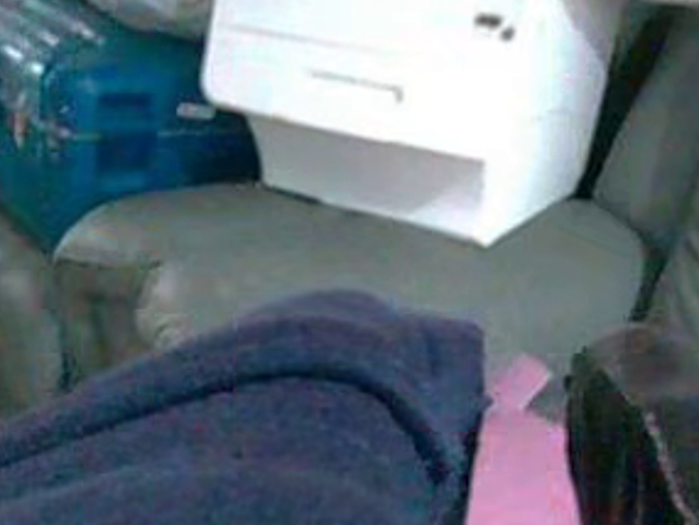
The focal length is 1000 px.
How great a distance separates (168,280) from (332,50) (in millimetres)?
277

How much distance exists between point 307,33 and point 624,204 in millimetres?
409

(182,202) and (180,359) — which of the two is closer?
(180,359)

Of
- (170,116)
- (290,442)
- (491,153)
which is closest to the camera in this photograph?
(290,442)

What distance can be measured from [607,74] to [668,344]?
3.709ft

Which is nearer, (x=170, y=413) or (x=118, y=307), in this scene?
(x=170, y=413)

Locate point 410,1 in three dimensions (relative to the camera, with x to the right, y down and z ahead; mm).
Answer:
(59, -245, 965)

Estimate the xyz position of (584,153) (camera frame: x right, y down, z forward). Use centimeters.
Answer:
(27.8, -12.7, 118.3)

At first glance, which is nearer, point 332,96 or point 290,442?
point 290,442

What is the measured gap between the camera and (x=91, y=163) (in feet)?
3.60

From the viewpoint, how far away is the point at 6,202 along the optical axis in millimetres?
1249

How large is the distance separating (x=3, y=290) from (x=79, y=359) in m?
0.16

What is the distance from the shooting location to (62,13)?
1222 millimetres

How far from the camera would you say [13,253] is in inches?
47.81

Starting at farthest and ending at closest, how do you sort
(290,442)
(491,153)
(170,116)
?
(170,116) > (491,153) > (290,442)

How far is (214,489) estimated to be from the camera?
0.07 metres

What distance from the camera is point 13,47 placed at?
45.63 inches

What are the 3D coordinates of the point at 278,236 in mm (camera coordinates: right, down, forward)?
(-69, -23, 980)

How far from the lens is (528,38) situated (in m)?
0.92

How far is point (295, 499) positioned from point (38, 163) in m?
1.13

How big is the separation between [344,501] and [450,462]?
19 millimetres

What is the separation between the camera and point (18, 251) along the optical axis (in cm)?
121.1

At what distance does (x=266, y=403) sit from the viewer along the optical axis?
0.10 m
